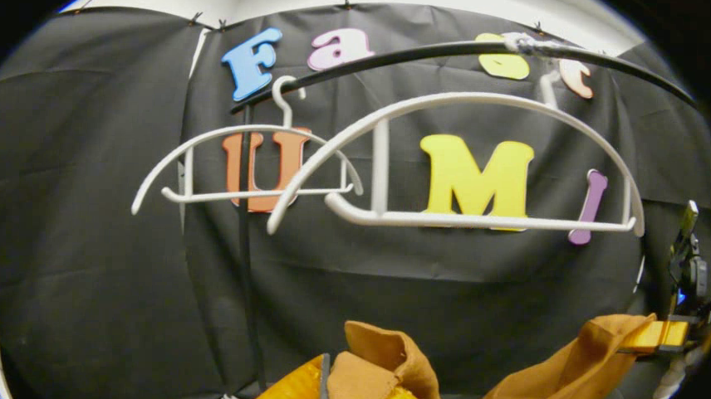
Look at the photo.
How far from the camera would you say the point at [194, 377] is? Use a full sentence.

The depth of the point at [194, 377] is 64.1 centimetres.

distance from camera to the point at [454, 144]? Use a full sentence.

The z-distance from the camera to the point at [454, 144] is 69.7 centimetres.

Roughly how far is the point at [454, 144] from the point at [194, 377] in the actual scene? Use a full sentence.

From the point at [454, 144] to the point at [194, 377] it is 127.7 centimetres.

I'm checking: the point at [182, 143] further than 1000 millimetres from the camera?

Nope

